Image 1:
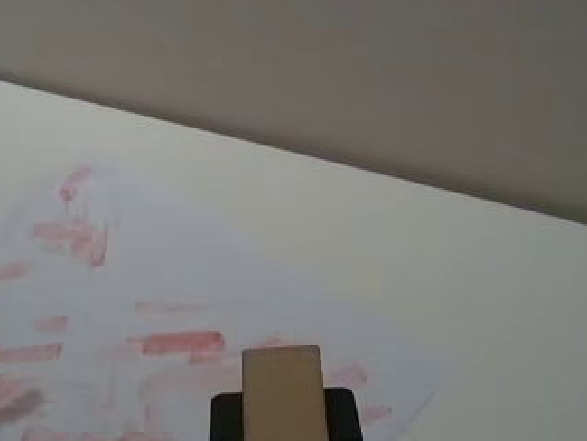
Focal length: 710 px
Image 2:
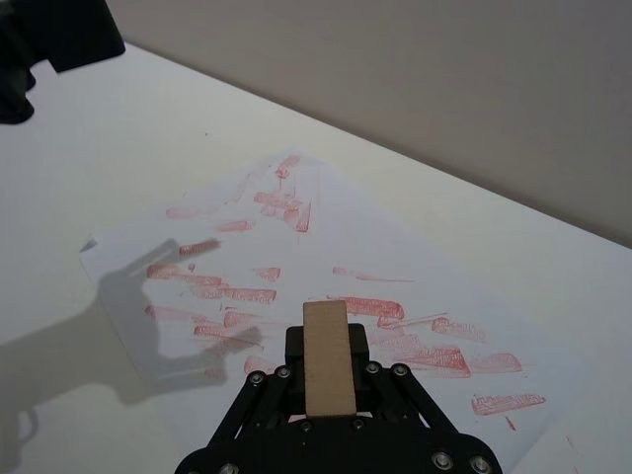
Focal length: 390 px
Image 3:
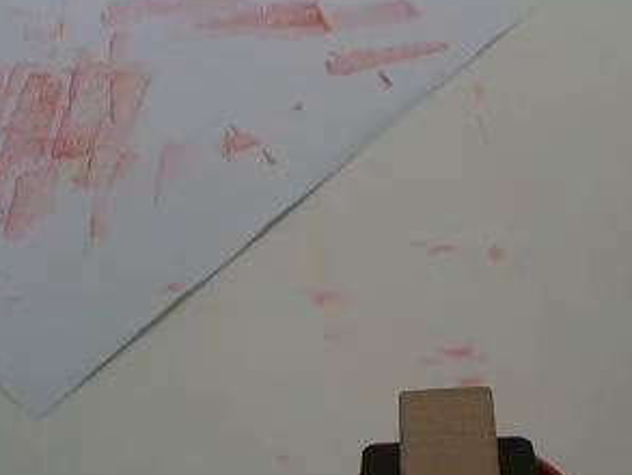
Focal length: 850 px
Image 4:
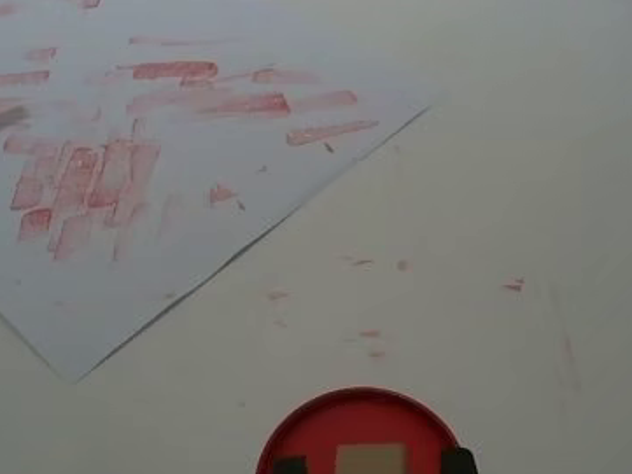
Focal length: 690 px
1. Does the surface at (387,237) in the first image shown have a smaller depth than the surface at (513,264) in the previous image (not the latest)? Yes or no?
No
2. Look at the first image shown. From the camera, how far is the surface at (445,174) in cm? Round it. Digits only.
45
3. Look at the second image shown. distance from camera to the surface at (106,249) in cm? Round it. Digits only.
29
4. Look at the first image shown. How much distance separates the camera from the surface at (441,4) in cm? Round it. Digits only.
37
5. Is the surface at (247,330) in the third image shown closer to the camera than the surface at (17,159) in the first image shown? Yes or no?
Yes
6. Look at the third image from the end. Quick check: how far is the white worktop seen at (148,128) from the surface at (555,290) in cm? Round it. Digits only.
40
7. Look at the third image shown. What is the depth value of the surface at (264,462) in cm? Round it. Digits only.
21
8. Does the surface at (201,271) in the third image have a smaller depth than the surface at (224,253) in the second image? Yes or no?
Yes
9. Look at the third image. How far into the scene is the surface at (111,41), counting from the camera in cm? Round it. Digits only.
30
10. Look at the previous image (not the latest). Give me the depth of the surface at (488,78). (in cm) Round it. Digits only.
28
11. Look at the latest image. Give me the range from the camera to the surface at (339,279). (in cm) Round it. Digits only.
27
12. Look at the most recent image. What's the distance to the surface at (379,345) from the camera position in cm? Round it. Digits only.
25
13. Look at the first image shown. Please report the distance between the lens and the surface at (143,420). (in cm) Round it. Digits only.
33
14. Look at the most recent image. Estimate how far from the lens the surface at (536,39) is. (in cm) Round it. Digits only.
37
